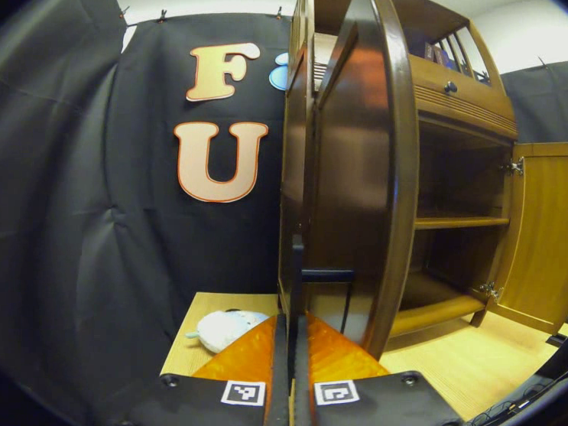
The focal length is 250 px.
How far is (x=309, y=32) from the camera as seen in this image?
338 millimetres

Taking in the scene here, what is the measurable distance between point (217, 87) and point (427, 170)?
0.842 m

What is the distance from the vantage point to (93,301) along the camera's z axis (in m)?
0.583

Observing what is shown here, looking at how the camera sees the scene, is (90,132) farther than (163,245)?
No

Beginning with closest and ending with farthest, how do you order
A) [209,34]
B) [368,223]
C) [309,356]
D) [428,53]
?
[309,356] < [368,223] < [428,53] < [209,34]

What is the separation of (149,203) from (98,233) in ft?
0.807

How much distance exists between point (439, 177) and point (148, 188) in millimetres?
1074

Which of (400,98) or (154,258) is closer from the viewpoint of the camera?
(400,98)

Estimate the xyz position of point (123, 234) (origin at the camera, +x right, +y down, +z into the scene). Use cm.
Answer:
(-59.3, 9.6, 76.1)

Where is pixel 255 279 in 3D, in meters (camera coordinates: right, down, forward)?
(-0.110, 0.293, 0.911)

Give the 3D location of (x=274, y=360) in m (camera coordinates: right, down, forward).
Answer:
(-0.004, 0.072, 0.088)

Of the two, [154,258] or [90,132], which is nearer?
[90,132]

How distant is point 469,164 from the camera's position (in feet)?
1.922

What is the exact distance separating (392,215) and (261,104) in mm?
822

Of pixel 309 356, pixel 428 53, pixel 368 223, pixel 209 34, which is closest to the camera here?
pixel 309 356

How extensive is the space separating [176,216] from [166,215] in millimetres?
45

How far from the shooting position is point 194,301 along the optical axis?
78.3 cm

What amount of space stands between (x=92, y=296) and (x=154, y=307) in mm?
304

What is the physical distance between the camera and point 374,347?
0.115 meters

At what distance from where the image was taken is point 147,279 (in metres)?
0.837

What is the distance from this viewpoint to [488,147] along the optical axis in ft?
1.543

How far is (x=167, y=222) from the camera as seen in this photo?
2.782 ft

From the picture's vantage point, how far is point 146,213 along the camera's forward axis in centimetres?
83.2
